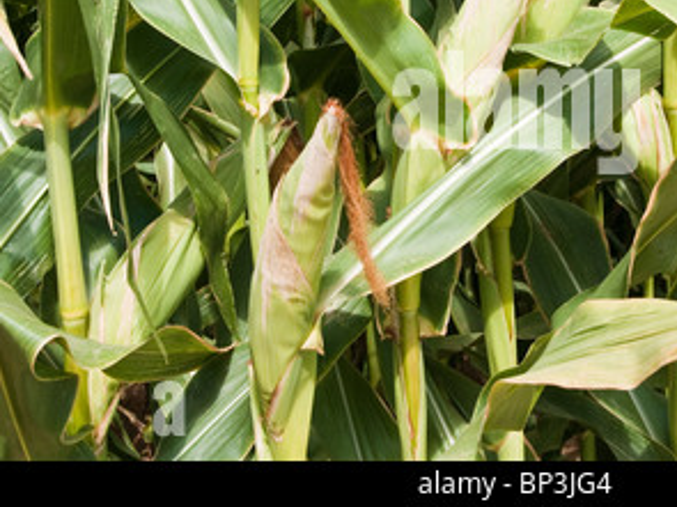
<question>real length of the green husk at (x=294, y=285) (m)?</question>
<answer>It's 0.263 m long.</answer>
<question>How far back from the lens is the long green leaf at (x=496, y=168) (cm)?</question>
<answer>Roughly 138.0 cm from the viewpoint.</answer>
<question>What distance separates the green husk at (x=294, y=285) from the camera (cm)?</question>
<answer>Close to 128.0 cm.</answer>
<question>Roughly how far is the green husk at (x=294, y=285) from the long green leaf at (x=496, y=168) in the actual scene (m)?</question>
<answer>Somewhere around 0.197 m.</answer>
